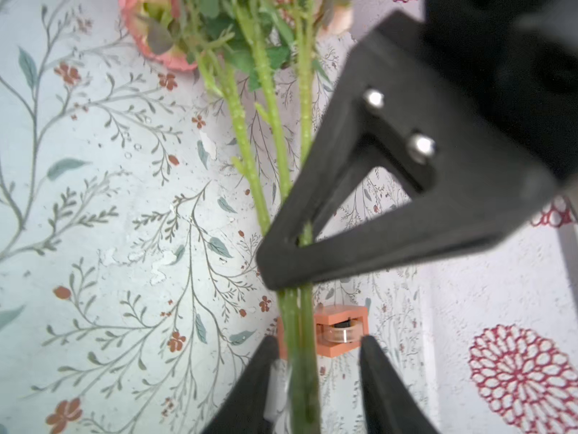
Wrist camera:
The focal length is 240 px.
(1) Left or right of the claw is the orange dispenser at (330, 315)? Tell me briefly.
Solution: Right.
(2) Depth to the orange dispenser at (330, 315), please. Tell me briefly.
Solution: Close to 11.5 inches.
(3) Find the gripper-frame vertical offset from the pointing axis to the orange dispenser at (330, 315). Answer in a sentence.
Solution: It's 5.7 inches down.
